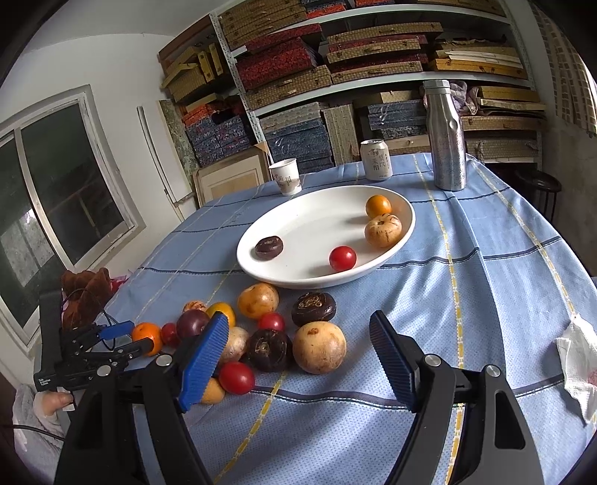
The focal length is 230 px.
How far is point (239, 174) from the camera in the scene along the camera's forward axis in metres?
1.432

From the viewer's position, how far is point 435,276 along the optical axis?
21.7 cm

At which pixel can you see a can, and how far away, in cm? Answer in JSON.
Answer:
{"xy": [376, 160], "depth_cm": 45.3}

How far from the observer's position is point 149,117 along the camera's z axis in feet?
3.812

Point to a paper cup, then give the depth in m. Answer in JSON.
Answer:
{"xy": [285, 181], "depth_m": 0.554}

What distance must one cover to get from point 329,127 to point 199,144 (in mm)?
1022

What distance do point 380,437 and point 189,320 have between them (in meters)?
0.193

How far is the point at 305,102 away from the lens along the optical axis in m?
1.196

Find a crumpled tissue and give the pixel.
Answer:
[576,357]

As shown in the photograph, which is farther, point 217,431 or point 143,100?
point 143,100

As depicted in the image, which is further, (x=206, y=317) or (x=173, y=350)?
(x=173, y=350)

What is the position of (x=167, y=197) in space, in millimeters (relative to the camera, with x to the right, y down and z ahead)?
(-954, -409, 1424)

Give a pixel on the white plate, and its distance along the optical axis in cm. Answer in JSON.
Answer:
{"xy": [320, 279], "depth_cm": 21.9}

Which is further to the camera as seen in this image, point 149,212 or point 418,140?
point 149,212

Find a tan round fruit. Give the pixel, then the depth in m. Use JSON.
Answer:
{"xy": [318, 346], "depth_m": 0.166}

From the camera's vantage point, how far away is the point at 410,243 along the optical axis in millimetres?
275

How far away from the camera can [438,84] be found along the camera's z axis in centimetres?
25.4

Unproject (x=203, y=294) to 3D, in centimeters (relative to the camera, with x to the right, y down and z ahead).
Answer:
(-14.8, 6.2, 32.8)

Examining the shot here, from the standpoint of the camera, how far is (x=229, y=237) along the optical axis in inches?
18.59

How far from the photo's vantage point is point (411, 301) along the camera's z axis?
20.3cm

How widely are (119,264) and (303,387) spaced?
142.4 centimetres

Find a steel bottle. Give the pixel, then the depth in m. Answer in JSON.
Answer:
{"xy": [446, 138], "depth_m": 0.310}

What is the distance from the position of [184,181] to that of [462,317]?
1836 mm
